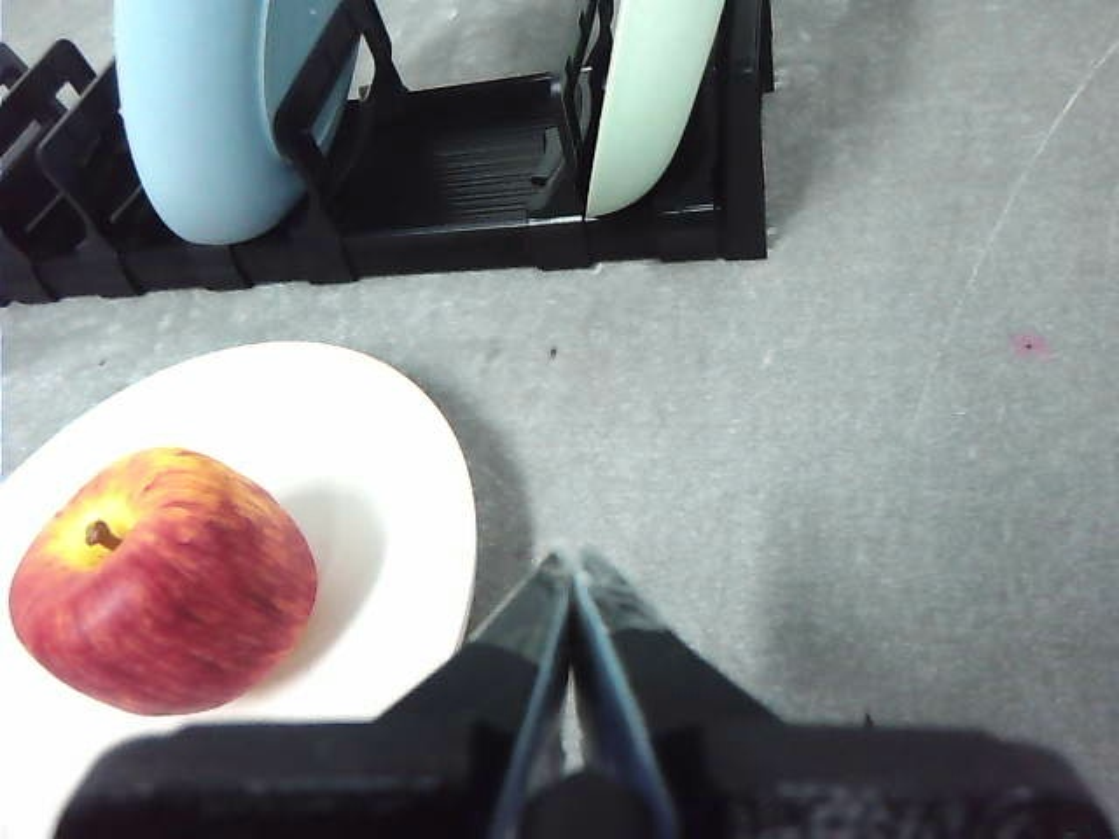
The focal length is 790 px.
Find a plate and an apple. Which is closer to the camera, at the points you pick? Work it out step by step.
Plate: pixel (376, 472), depth ≈ 28.2 cm
Apple: pixel (161, 581), depth ≈ 19.9 cm
Comparison: 19.9 < 28.2
Closer to the camera: apple
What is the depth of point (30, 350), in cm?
38.4
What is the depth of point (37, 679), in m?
0.262
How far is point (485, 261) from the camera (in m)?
0.334
